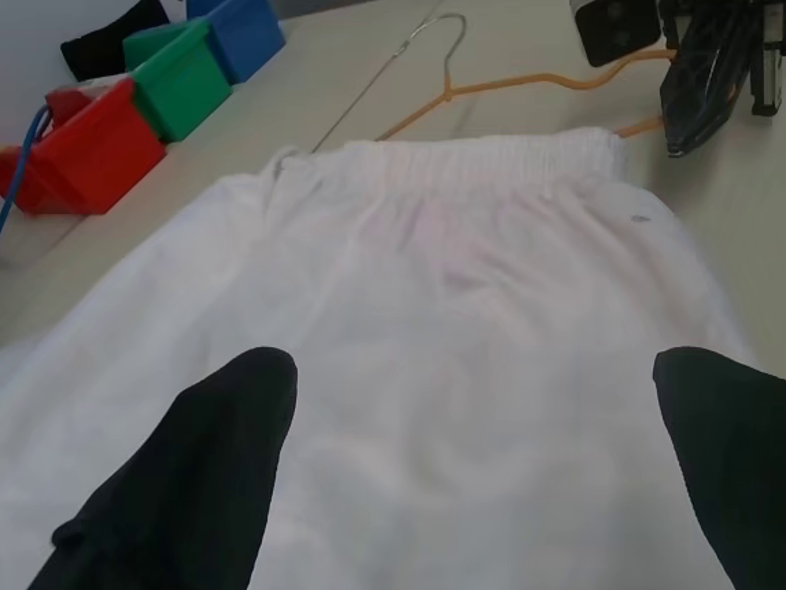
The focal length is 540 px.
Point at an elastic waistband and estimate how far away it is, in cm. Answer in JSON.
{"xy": [589, 151], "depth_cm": 30.5}
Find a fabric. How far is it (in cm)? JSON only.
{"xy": [147, 571], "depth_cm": 5.7}
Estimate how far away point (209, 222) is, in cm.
36.8
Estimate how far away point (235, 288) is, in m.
0.330
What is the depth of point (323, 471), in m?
0.219
